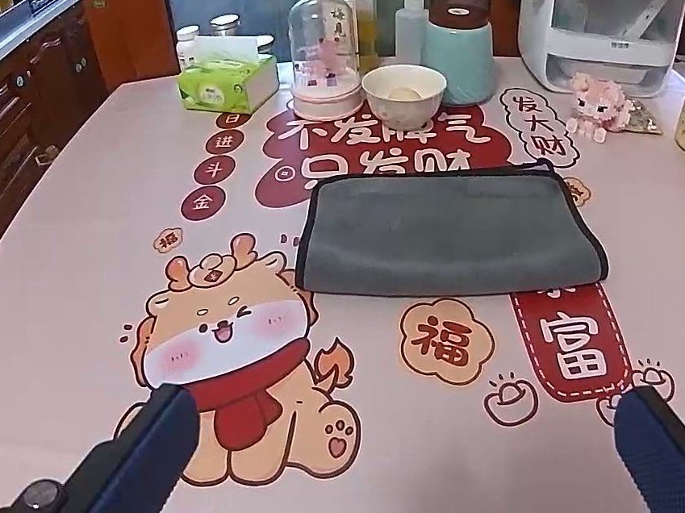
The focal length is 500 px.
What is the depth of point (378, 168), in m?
0.602
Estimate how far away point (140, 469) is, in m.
0.073
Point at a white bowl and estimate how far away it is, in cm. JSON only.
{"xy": [404, 95], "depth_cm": 65.6}
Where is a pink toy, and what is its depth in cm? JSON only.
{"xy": [599, 102], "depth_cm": 62.8}
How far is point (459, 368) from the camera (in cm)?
40.2
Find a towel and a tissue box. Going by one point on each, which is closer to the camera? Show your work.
Towel: pixel (453, 235), depth ≈ 50.0 cm
Tissue box: pixel (227, 81), depth ≈ 66.8 cm
Comparison: 50.0 < 66.8
Closer to the camera: towel
